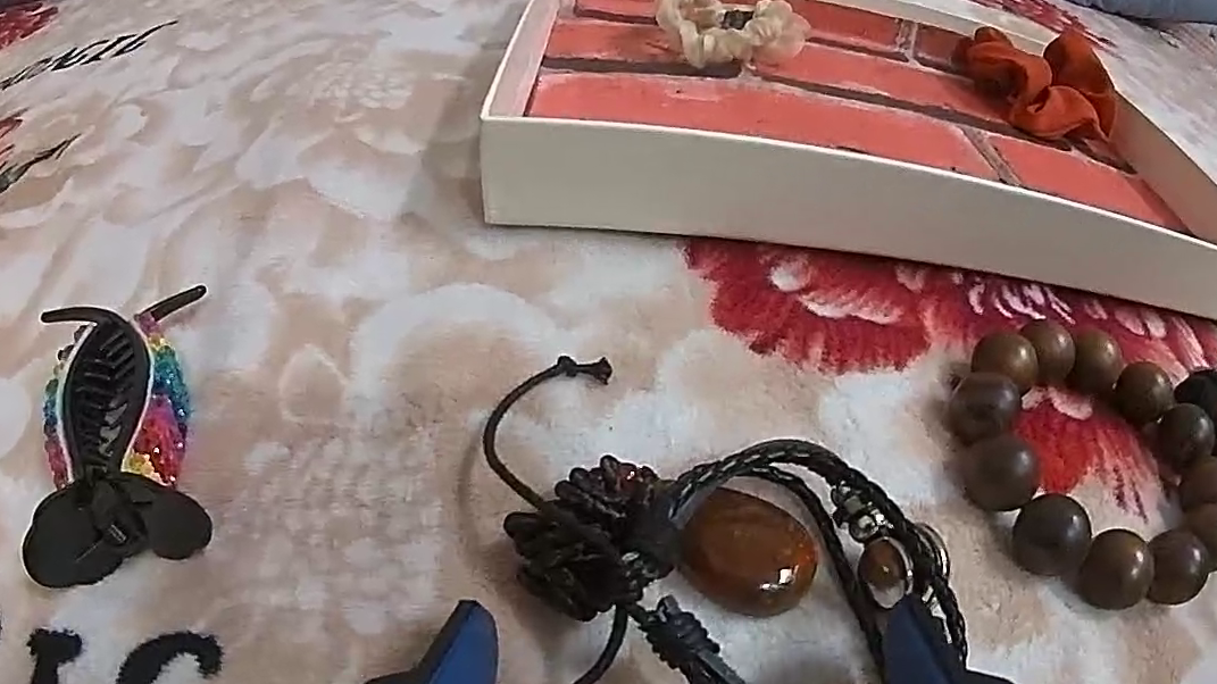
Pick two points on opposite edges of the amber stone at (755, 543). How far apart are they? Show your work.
Actual span ≈ 2.3 cm
Edges: (717, 602), (779, 506)
Span in pixels = √((779 - 717)² + (602 - 506)²) = 114 px
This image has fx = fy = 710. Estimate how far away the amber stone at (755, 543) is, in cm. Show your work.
Depth = focal length × actual span / span in pixels = 710 × 2.3 / 114 = 14.3 cm
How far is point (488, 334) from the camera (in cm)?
17.2
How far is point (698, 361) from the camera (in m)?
0.177
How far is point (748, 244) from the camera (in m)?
0.213
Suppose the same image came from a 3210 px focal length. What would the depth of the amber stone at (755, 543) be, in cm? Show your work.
Depth = focal length × actual span / span in pixels = 3210 × 2.3 / 114 = 64.8 cm
